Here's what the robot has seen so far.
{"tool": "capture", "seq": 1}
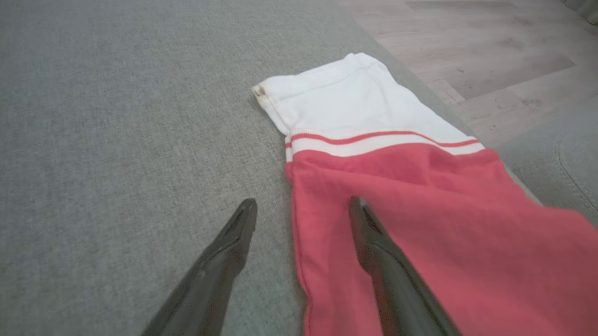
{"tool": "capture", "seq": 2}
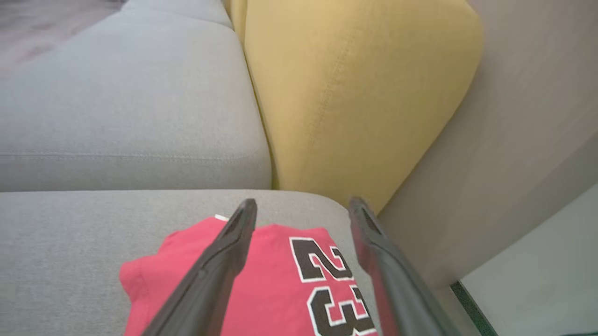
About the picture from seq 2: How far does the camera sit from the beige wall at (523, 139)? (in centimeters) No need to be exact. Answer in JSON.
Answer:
{"value_cm": 37}
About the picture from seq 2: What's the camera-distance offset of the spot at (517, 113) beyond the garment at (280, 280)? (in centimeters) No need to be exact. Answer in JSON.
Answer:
{"value_cm": 18}
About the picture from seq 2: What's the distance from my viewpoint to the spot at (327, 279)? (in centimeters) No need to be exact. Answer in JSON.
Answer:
{"value_cm": 20}
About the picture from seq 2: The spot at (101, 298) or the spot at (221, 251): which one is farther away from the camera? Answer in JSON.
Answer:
{"value": "spot at (101, 298)"}
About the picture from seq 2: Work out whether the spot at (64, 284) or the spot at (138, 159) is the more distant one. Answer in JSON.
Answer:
{"value": "spot at (138, 159)"}
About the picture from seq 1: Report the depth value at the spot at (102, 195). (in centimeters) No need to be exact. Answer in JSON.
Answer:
{"value_cm": 11}
